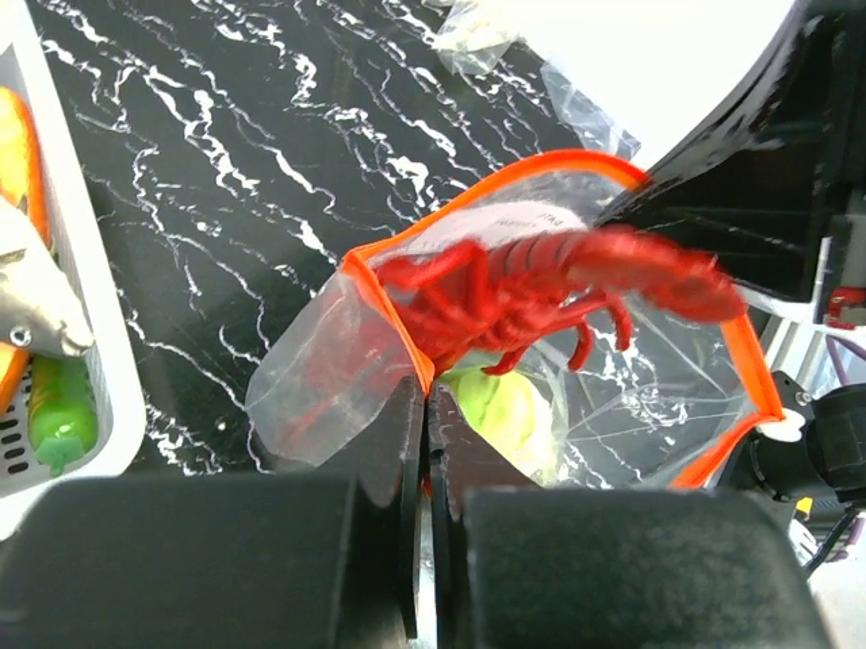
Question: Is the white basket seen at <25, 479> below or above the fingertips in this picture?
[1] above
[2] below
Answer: 2

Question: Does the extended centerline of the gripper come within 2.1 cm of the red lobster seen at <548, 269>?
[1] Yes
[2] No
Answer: 2

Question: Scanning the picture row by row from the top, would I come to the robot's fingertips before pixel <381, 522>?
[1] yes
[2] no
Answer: 1

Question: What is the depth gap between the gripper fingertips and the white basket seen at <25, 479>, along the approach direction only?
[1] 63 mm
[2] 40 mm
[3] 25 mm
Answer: 3

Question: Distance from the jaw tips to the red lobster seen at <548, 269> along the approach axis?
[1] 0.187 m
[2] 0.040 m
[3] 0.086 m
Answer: 2

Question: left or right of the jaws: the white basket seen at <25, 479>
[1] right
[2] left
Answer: 2

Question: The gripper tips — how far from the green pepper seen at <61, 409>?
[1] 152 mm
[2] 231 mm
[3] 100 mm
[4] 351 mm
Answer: 2

